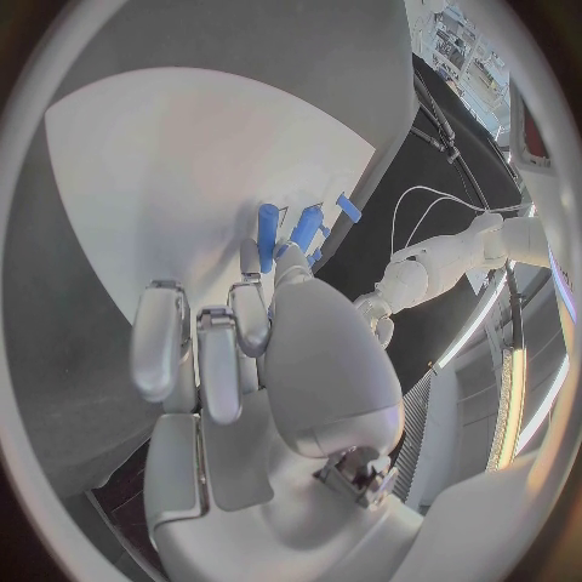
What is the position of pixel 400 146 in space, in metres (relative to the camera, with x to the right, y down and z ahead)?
(0.442, -0.442, 0.437)

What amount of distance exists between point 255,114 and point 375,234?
0.783 metres

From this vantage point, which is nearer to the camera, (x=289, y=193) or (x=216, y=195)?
(x=216, y=195)

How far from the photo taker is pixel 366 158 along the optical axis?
23.9 cm

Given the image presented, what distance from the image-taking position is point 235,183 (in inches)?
3.41

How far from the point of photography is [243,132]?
67 millimetres

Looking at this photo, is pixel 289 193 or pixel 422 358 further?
pixel 422 358

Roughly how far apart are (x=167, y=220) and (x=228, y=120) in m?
0.048

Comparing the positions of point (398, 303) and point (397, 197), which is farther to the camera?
point (397, 197)

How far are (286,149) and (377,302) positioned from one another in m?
0.352

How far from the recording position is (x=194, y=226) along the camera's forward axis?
0.269 ft

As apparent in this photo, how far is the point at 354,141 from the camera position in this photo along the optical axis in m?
0.163

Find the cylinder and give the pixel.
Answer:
(267, 223)

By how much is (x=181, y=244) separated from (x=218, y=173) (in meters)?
0.038

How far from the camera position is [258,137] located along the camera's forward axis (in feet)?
0.250

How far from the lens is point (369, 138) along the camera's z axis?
0.190 m

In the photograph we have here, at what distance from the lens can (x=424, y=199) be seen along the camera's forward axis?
49.1cm

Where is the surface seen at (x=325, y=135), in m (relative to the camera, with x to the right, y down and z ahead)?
(0.035, -0.110, 0.117)
